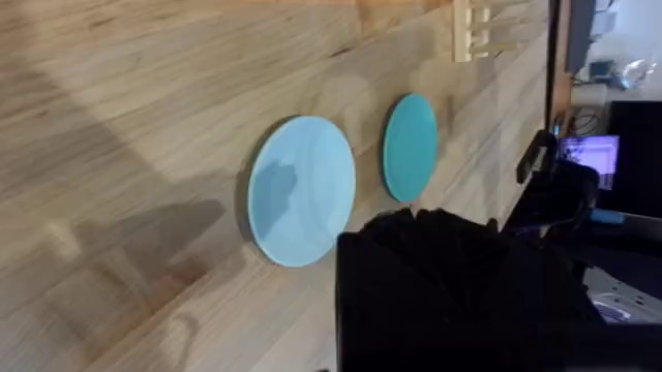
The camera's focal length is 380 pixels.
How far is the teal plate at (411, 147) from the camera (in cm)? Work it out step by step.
Actual size ≈ 11.6 cm
Edge pixels: (409, 93), (409, 202)
Apparent size = 202 - 93 = 109 px
Distance from the camera = focal length × actual size / apparent size = 380 × 11.6 / 109 = 40.4 cm
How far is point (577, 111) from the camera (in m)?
2.160
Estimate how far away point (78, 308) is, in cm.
18.2
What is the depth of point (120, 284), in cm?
19.5
